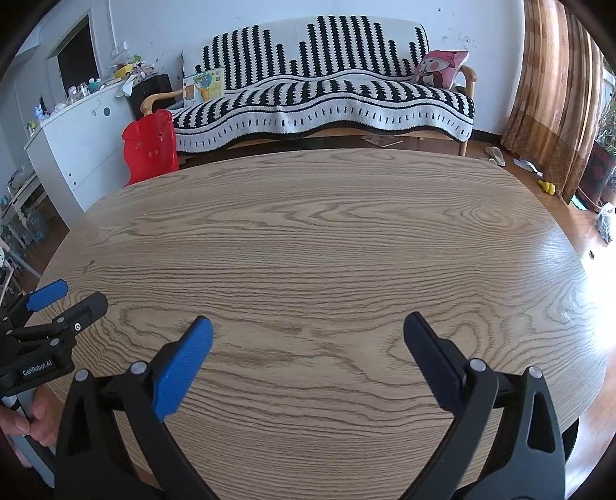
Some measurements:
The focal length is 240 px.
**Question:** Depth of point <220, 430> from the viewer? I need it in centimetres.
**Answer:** Approximately 14.8 centimetres.

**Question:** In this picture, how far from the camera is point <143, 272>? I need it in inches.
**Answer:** Roughly 10.9 inches from the viewpoint.

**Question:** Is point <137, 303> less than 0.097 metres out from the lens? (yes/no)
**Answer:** no

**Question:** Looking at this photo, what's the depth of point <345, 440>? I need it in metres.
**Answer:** 0.138 metres.

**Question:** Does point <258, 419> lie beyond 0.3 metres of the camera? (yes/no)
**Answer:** no

